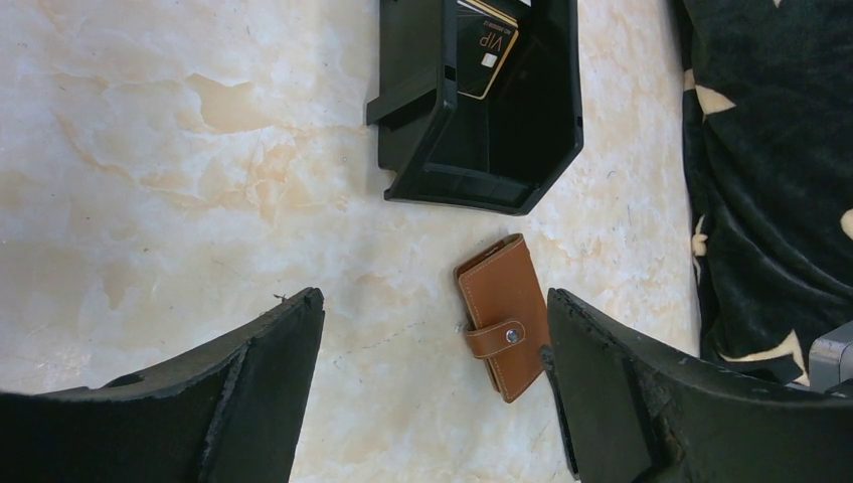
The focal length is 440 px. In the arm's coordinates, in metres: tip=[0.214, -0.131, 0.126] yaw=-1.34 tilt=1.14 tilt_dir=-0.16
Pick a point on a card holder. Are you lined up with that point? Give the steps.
Card holder: pixel (496, 277)
Going straight down, the gripper lands at: (299, 297)
Offset right in the picture ≈ 0.138 m
Offset up in the picture ≈ 0.014 m
Picture right, in the arm's axes = (cos(yaw), sin(yaw)) = (cos(-1.34), sin(-1.34)) = (0.229, -0.973)
Picture up, in the arm's axes = (-sin(yaw), cos(yaw)) = (0.973, 0.229)
Move = offset right × picture right + offset up × picture up = 0.138 × (0.229, -0.973) + 0.014 × (0.973, 0.229) = (0.045, -0.131) m
Target = tip + move = (0.214, -0.131) + (0.045, -0.131) = (0.259, -0.262) m
Distance to move = √(0.045² + (-0.131)²) = 0.139 m
Lined up (within 0.02 m)? 0.139 ≥ 0.02, so no
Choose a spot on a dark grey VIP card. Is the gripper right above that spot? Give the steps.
Dark grey VIP card: pixel (487, 27)
Going straight down, the gripper lands at: (299, 297)
Offset right in the picture ≈ 0.104 m
Offset up in the picture ≈ 0.179 m
Picture right, in the arm's axes = (cos(yaw), sin(yaw)) = (cos(-1.34), sin(-1.34)) = (0.229, -0.973)
Picture up, in the arm's axes = (-sin(yaw), cos(yaw)) = (0.973, 0.229)
Move = offset right × picture right + offset up × picture up = 0.104 × (0.229, -0.973) + 0.179 × (0.973, 0.229) = (0.198, -0.060) m
Target = tip + move = (0.214, -0.131) + (0.198, -0.060) = (0.412, -0.191) m
Distance to move = √(0.198² + (-0.060)²) = 0.207 m
Lined up (within 0.02 m)? 0.207 ≥ 0.02, so no
